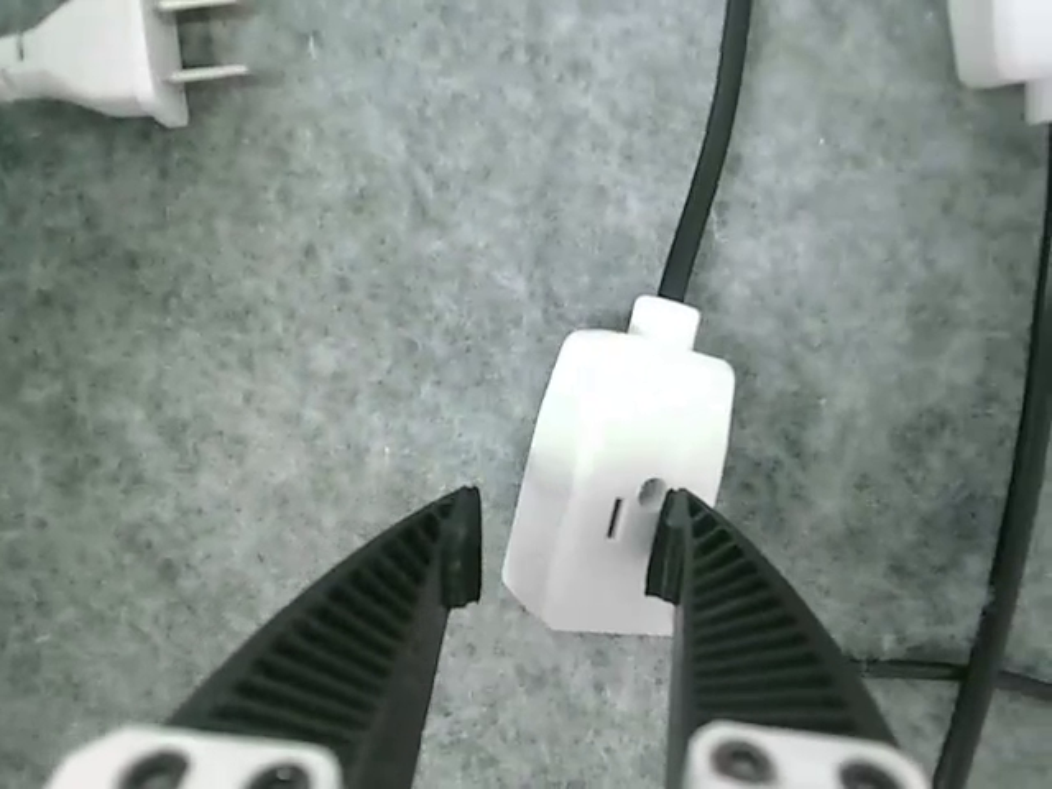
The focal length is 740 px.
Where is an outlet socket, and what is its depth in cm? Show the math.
Location: (620, 444)
Opposite edges: (583, 632), (666, 300)
Size in pixels = √((666 − 583)² + (632 − 300)²) = 342 px
Actual size ≈ 6.0 cm
Distance from the camera = focal length × actual size / size in pixels = 740 × 6.0 / 342 = 13.0 cm
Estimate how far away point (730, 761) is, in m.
0.073
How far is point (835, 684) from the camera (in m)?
0.086
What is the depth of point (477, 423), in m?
0.143
